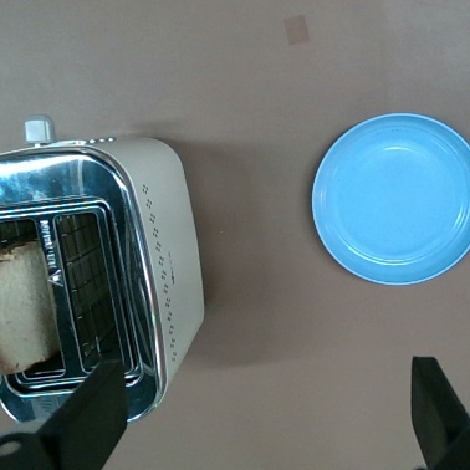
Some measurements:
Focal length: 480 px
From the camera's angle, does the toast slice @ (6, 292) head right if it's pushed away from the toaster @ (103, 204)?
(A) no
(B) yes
(A) no
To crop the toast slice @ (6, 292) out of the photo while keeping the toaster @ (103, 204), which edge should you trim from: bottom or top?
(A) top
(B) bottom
(B) bottom
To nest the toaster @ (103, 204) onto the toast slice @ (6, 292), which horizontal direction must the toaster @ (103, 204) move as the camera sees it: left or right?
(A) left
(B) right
(A) left
